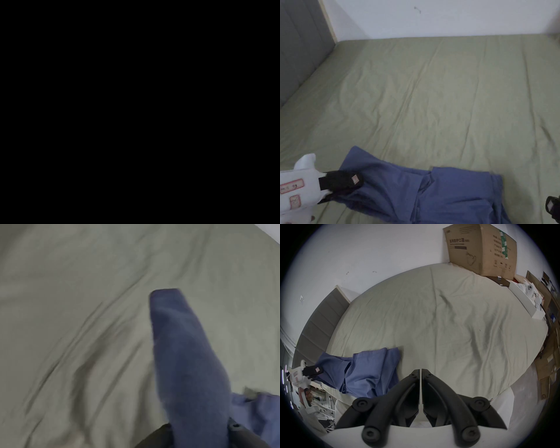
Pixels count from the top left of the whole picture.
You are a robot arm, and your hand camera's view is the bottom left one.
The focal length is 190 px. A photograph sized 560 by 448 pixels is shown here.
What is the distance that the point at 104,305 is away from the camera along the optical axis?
0.800ft

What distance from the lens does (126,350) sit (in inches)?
9.10

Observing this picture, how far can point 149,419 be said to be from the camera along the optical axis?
205 millimetres

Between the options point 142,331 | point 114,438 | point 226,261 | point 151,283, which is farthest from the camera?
point 226,261

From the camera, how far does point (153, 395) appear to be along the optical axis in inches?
8.65

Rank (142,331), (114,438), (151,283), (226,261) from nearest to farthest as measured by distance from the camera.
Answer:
(114,438) → (142,331) → (151,283) → (226,261)

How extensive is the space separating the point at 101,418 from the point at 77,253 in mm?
221

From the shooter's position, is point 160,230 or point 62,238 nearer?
point 62,238

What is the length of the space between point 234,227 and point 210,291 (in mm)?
469

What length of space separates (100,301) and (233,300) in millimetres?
281

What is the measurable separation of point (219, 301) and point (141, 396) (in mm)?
243

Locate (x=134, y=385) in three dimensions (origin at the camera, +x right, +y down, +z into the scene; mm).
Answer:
(-8, 57, 217)

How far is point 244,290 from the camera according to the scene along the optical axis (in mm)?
404

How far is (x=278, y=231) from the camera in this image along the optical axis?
74.9cm

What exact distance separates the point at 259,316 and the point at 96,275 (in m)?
0.372

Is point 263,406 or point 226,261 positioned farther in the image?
point 226,261

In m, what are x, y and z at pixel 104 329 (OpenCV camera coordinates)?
(-0.044, -0.008, 0.231)

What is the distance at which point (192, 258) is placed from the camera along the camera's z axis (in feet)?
1.191

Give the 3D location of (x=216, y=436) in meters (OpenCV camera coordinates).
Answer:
(0.032, 0.047, 0.073)

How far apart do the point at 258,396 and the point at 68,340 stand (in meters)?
0.308

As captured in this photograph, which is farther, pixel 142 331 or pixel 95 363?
pixel 142 331

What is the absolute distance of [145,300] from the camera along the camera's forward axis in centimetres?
27.2

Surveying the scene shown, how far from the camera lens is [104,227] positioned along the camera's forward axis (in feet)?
0.981
